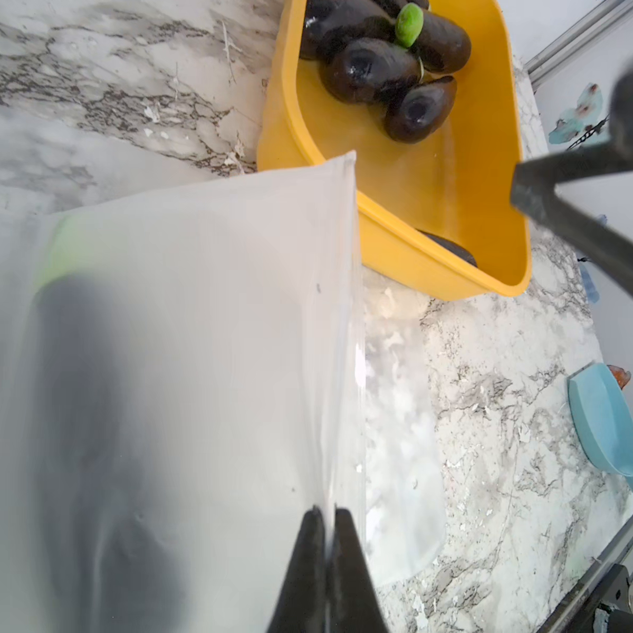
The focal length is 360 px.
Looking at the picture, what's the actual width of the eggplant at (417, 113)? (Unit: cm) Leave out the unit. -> 4.2
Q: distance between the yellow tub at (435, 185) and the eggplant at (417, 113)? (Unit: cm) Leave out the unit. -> 7.6
